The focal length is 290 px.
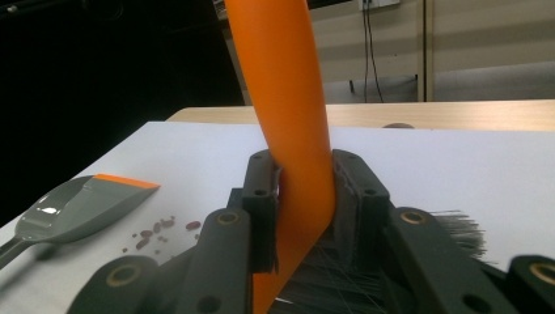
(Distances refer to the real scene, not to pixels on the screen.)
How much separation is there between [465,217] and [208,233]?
0.828ft

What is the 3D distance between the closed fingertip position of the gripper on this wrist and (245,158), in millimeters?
311

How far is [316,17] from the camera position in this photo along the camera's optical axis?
4.444 feet

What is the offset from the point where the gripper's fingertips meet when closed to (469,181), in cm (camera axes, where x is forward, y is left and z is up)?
(15.7, -17.5, -1.7)

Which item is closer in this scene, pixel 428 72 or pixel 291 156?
pixel 291 156

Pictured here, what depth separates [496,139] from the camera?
0.302 metres

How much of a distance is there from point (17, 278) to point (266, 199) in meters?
0.449

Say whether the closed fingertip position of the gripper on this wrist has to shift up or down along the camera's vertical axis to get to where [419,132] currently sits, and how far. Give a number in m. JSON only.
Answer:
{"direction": "up", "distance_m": 0.035}

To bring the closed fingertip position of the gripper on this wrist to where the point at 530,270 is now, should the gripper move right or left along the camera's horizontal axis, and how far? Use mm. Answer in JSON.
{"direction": "right", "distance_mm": 40}

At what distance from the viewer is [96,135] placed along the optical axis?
3.351ft

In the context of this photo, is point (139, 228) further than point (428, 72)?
No

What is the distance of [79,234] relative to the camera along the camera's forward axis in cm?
36.3

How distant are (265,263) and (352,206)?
28 mm

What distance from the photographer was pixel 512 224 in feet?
0.737

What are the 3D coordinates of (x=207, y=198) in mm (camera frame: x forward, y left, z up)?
(369, 90, -54)

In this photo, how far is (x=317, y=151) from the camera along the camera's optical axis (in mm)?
84

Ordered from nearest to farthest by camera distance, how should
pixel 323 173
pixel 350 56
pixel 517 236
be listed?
pixel 323 173 → pixel 517 236 → pixel 350 56

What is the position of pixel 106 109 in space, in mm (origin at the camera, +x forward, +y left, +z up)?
(1045, 629, 174)

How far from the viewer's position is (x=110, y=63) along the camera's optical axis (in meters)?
1.046

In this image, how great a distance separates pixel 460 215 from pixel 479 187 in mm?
40

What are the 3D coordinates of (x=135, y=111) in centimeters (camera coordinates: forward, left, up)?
(114.1, 57.0, 17.9)

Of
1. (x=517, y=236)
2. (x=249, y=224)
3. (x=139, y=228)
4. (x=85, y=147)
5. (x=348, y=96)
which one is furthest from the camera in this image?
(x=348, y=96)

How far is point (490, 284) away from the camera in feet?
0.158

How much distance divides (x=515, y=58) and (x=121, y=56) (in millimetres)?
1546

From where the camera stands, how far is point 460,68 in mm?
1249

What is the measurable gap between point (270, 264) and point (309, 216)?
0.020 m

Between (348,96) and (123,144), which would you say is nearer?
(123,144)
